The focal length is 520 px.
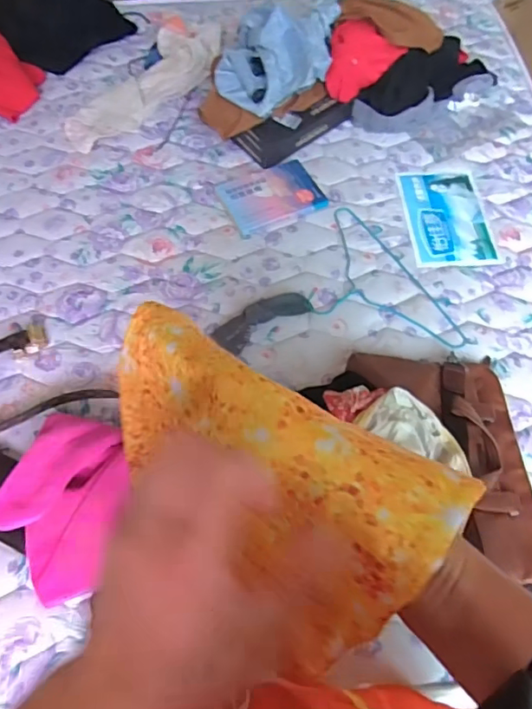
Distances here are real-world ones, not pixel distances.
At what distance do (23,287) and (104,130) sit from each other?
0.443 metres

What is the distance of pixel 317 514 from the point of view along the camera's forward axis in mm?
267

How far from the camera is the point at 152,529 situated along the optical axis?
0.196 meters

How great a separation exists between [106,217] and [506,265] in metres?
0.828

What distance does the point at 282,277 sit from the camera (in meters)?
1.033

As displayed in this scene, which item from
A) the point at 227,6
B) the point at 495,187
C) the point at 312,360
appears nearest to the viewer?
the point at 312,360

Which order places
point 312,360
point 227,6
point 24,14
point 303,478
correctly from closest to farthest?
1. point 303,478
2. point 312,360
3. point 24,14
4. point 227,6

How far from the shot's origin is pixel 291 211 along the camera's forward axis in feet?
3.616

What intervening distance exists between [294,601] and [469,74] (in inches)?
52.14

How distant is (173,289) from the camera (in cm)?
101.1

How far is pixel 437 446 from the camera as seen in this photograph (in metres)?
0.767

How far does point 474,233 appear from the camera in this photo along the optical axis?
3.544 feet

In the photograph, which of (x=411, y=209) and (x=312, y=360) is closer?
(x=312, y=360)

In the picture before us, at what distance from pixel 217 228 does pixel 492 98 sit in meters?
0.769

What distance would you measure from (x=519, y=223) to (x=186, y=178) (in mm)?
719

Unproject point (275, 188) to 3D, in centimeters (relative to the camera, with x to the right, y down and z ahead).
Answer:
(2.0, -35.7, 112.5)

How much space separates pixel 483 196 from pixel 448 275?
0.246 m

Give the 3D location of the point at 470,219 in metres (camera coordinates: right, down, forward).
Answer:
(0.433, -0.284, 1.103)

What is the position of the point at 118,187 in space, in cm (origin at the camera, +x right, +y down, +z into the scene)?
(-32.6, -36.8, 115.1)

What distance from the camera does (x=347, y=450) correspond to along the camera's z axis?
269 millimetres

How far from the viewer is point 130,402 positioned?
15.72 inches

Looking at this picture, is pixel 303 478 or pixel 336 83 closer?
pixel 303 478

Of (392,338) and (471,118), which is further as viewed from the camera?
(471,118)
